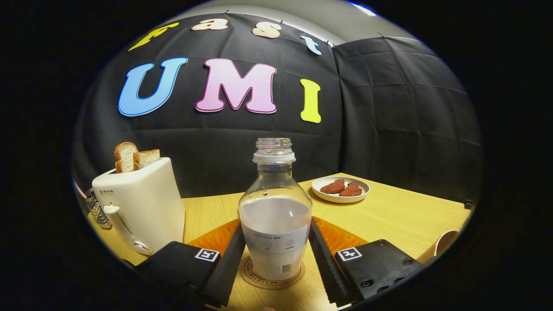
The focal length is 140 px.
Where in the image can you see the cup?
[445,244]

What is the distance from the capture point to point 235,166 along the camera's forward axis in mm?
526

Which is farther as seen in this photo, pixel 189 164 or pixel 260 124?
pixel 260 124

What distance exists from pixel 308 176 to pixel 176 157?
0.651 meters

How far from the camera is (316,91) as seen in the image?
0.743 m

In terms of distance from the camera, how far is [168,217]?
138 mm

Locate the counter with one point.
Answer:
(389, 216)

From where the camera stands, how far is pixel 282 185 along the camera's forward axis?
0.342 ft

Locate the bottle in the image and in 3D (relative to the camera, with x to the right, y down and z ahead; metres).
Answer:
(275, 211), at (-0.004, 0.041, 0.094)

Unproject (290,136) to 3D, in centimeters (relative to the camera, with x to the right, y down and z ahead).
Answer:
(4.6, -13.4, 66.7)

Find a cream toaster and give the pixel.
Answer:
[140,203]

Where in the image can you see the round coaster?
[273,284]

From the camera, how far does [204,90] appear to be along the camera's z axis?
40.9 centimetres

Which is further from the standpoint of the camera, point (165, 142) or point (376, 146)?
point (376, 146)

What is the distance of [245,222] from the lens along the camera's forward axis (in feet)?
0.327

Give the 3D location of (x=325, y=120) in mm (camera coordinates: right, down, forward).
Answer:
(271, -288, 809)

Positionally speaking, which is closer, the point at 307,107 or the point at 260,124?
the point at 260,124

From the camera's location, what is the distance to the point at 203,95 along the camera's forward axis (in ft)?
1.347

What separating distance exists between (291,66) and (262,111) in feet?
1.281

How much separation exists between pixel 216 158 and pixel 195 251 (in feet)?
1.513

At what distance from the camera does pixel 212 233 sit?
0.330 ft

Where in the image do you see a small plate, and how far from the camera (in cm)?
(340, 190), 43.2 cm

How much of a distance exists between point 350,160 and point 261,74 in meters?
0.852
